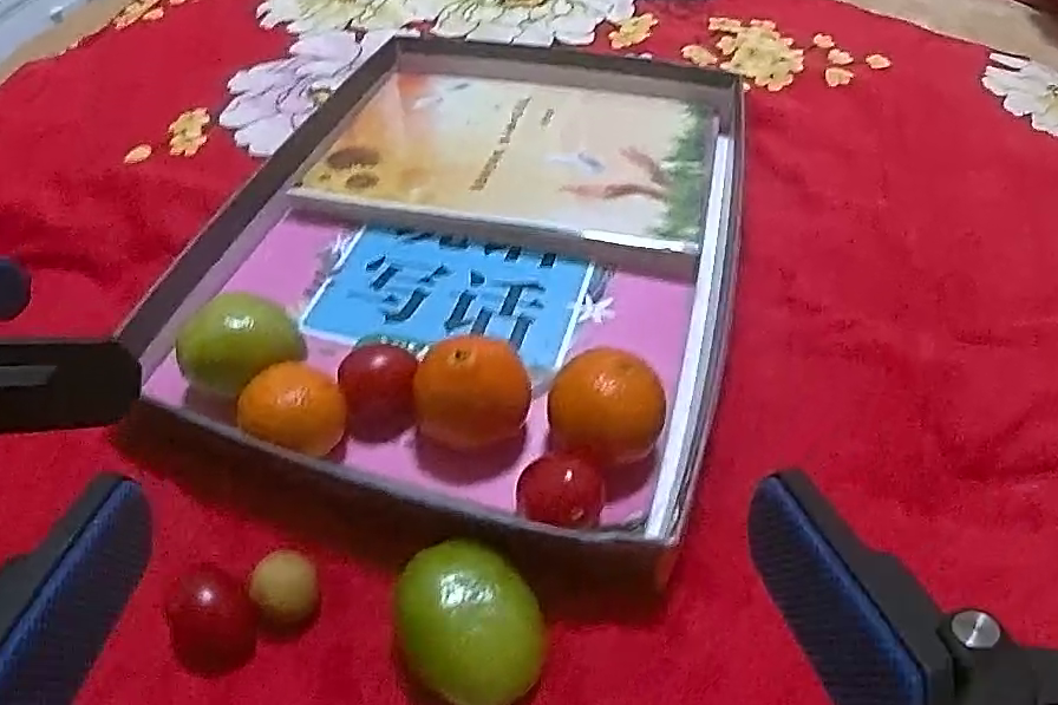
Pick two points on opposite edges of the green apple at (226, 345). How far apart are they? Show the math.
Physical span ≈ 4.8 cm
Edge pixels: (180, 371), (287, 312)
Span in pixels = √((287 - 180)² + (371 - 312)²) = 122 px
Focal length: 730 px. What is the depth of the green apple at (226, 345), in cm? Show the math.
Distance from the camera = focal length · physical span / span in pixels = 730 · 4.8 / 122 = 28.7 cm
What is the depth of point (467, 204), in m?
0.348
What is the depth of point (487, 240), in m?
0.343
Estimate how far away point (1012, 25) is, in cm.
50.1
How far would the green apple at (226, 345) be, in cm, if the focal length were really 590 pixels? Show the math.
Distance from the camera = focal length · physical span / span in pixels = 590 · 4.8 / 122 = 23.2 cm
